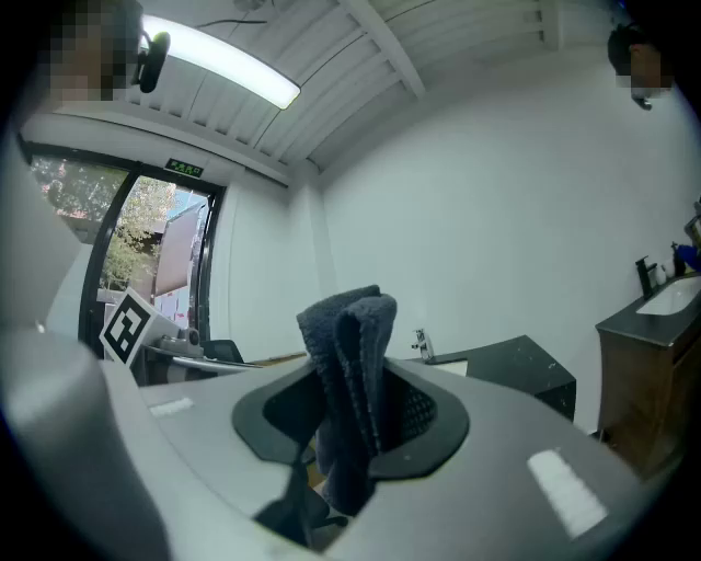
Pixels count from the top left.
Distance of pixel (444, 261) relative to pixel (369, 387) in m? 0.91 m
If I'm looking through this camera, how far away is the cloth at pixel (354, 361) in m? 0.07 m
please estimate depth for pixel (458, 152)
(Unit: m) 0.78 m
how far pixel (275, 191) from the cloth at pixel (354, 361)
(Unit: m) 1.91 m
